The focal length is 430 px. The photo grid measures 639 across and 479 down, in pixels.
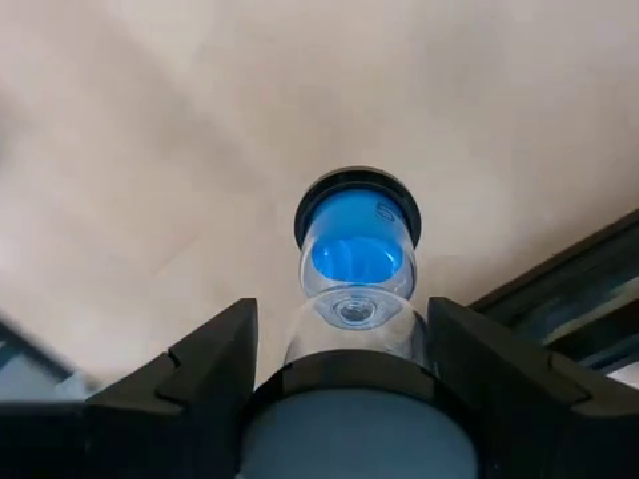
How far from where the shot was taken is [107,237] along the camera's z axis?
0.763 ft

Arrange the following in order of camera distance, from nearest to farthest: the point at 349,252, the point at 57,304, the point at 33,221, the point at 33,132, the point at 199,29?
the point at 349,252 < the point at 199,29 < the point at 33,132 < the point at 33,221 < the point at 57,304

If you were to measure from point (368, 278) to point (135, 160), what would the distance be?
0.487 ft

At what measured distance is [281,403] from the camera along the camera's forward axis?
0.071 meters

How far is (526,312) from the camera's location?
0.758 feet

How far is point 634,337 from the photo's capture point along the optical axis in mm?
236

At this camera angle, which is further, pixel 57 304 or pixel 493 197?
pixel 57 304

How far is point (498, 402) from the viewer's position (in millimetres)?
75

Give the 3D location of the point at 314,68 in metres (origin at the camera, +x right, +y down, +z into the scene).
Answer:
(-0.002, -0.076, 0.192)

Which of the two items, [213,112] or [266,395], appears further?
[213,112]

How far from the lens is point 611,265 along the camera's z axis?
21.9 centimetres

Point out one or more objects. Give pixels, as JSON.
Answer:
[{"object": "black cap", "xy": [306, 213]}]

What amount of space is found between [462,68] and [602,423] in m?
0.172

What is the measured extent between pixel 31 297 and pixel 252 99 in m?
0.183

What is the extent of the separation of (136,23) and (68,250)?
130 mm

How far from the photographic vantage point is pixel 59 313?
0.846 feet

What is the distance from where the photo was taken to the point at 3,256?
0.784 ft

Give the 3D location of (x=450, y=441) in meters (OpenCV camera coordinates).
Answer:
(0.021, 0.032, 0.069)
